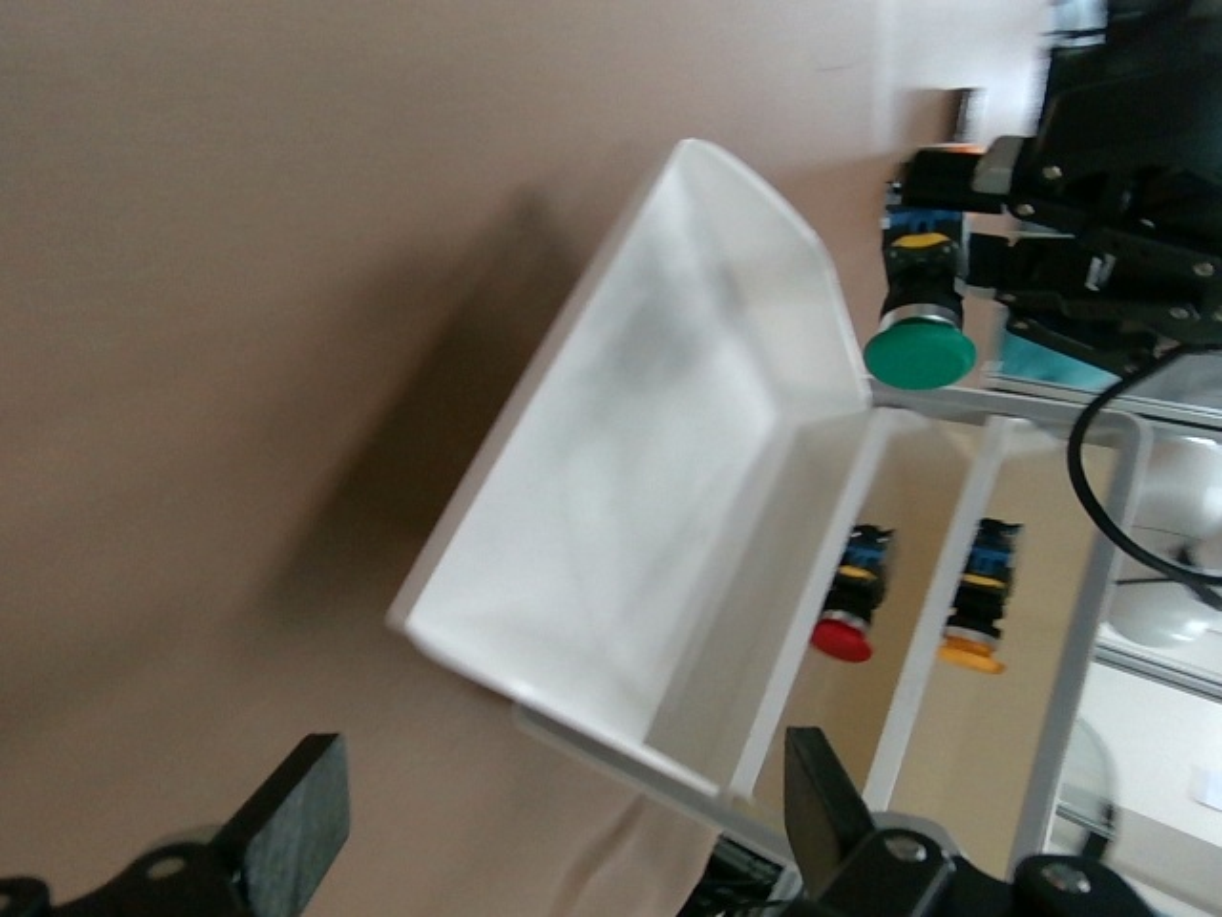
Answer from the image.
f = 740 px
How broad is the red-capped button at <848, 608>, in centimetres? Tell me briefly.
Measured across, the red-capped button at <848, 608> comes to 2.9 cm.
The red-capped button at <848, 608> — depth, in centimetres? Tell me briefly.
The estimated depth of the red-capped button at <848, 608> from the camera is 42.1 cm.
